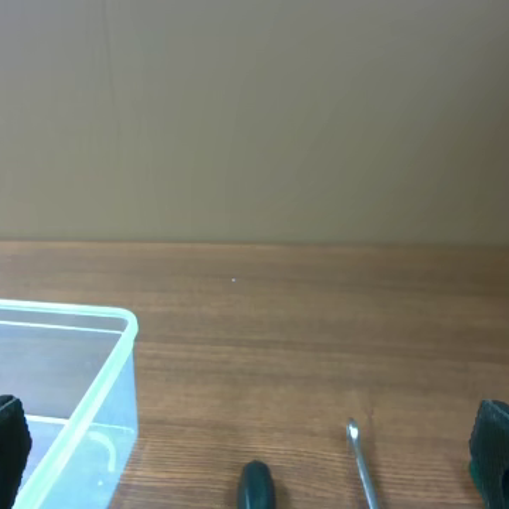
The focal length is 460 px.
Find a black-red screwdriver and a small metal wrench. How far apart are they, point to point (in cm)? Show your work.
Black-red screwdriver: at (256, 485), depth ≈ 28.4 cm
Small metal wrench: at (368, 488), depth ≈ 29.1 cm
Gap across the image ≈ 7.1 cm
Depth gap = 29.1 − 28.4 = 0.7 cm
Straight-line distance = √(gap across the image² + depth gap²) = √(7.1² + 0.7²) = 7.1 cm
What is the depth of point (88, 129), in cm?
59.2
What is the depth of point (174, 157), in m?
0.602
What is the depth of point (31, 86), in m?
0.573
